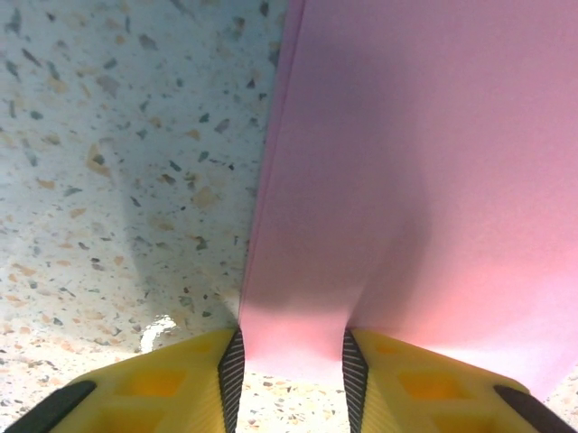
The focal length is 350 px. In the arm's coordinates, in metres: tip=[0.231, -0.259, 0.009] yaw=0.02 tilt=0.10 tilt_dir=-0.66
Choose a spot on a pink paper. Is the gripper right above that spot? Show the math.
Pink paper: pixel (416, 221)
Where the gripper would land: (293, 344)
Error right in the image: about 0.026 m
Error up in the image: about 0.038 m
Image right, in the arm's axes = (cos(yaw), sin(yaw)) = (cos(0.02), sin(0.02)) = (1.000, 0.020)
Image up, in the arm's axes = (-sin(yaw), cos(yaw)) = (-0.020, 1.000)
Move = error right * image right + error up * image up = 0.026 * (1.000, 0.020) + 0.038 * (-0.020, 1.000) = (0.025, 0.039) m
Goal = tip + move = (0.231, -0.259) + (0.025, 0.039) = (0.256, -0.220) m
Length of the move = sqrt(0.025^2 + 0.039^2) = 0.046 m
Lined up (within 0.02 m)? 0.046 >= 0.02, so no
